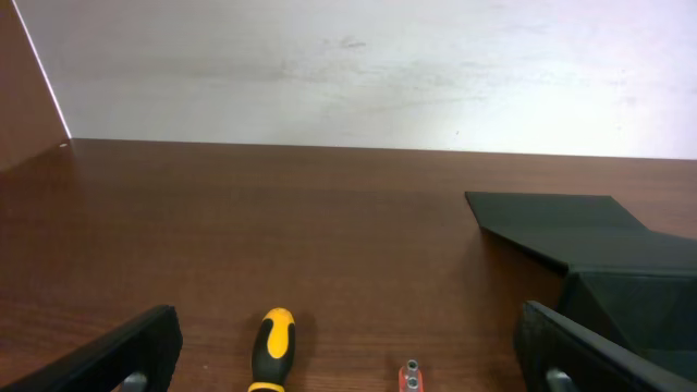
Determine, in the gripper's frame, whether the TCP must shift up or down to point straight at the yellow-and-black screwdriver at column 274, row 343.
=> Move down.
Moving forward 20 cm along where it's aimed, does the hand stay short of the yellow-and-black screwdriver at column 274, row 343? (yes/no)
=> no
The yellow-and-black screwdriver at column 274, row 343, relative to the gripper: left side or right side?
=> My answer: left.
